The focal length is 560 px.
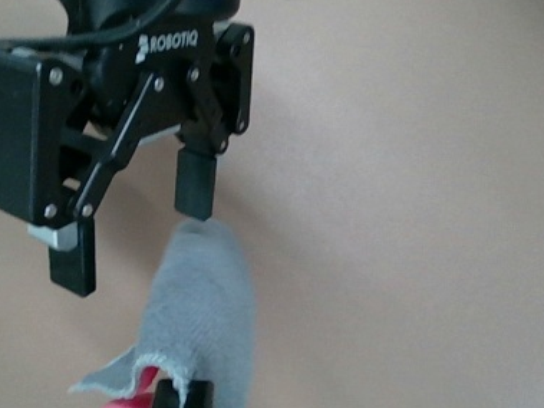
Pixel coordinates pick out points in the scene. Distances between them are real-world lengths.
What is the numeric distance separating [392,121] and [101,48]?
15.40 inches

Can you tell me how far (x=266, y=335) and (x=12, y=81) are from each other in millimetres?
386

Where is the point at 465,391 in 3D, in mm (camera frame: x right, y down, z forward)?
(185, 180, 546)

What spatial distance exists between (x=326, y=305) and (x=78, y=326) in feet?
0.808

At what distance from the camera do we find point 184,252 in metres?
0.232

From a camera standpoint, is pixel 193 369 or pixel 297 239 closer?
pixel 193 369

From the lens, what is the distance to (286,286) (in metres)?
0.549

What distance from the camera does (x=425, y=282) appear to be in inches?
21.88

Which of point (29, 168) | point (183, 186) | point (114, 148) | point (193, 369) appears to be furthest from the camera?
point (183, 186)

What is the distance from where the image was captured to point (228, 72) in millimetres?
312

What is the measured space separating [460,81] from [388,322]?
0.830 ft

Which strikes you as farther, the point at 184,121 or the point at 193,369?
the point at 184,121

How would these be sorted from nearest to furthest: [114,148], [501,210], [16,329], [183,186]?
[114,148] → [183,186] → [16,329] → [501,210]

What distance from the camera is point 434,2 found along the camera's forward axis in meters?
0.587

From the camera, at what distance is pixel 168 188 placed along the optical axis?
0.553m

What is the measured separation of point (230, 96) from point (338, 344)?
31.3cm

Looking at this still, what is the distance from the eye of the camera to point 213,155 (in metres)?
0.328

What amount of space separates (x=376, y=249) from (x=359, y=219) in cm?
3.4

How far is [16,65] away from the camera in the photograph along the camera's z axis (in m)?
0.214

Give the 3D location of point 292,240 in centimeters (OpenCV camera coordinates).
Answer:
(1.9, 3.6, 55.4)

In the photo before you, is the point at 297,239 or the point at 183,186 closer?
the point at 183,186

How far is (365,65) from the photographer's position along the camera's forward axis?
0.577m

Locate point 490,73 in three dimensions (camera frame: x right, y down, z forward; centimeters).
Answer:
(21.9, -13.1, 58.2)
